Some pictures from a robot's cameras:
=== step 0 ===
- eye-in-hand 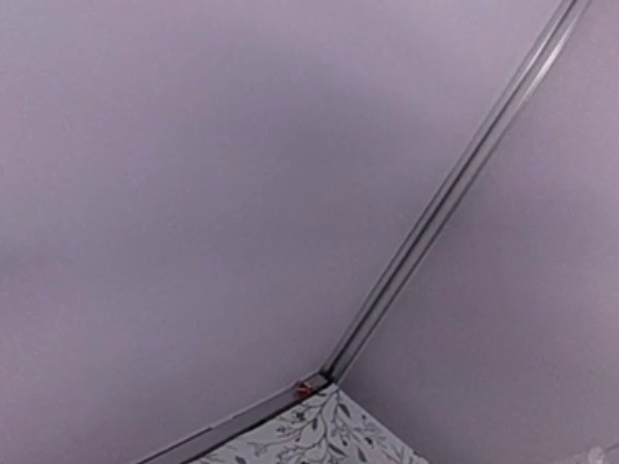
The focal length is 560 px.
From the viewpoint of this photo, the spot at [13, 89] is 21.2 cm away.
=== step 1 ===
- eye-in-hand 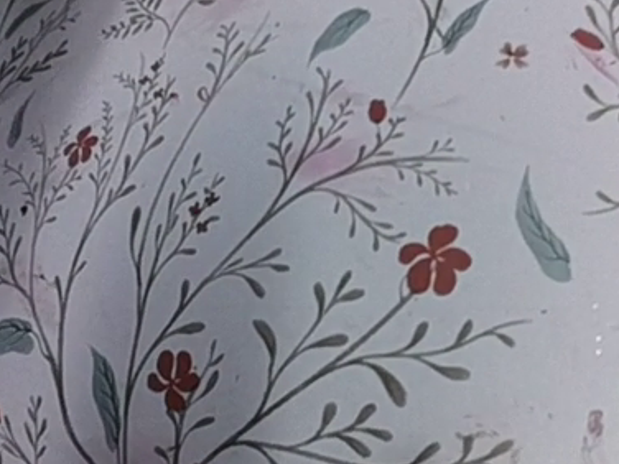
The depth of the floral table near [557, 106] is 14.5 cm.
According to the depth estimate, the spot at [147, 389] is 14.1 cm from the camera.
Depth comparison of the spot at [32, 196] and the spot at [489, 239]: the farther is the spot at [32, 196].
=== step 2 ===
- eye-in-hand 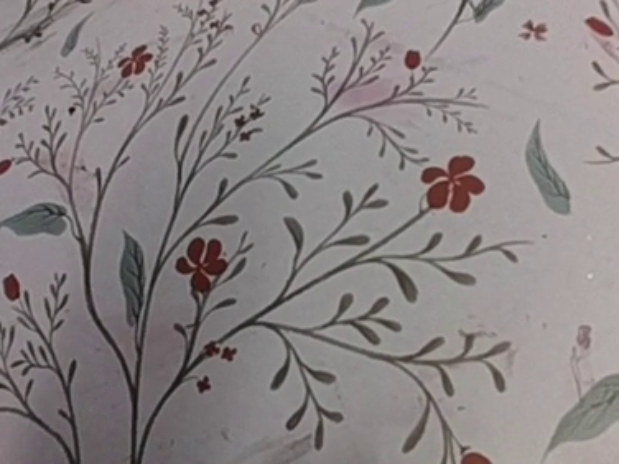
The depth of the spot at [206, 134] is 17.5 cm.
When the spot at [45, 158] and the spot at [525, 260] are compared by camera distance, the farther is the spot at [45, 158].
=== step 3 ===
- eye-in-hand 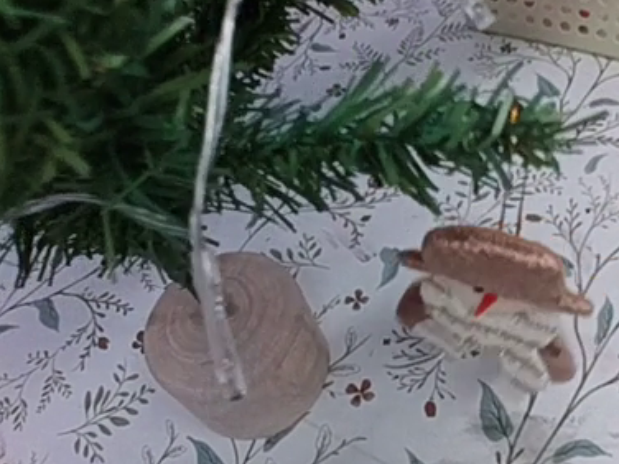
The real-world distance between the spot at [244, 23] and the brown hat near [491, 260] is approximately 10.8 cm.
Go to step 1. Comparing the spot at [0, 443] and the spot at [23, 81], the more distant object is the spot at [23, 81].
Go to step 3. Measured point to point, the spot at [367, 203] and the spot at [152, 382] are 16.7 cm apart.
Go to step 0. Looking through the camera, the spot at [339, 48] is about 37.7 cm away.
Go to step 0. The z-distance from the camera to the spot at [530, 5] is 60.6 cm.
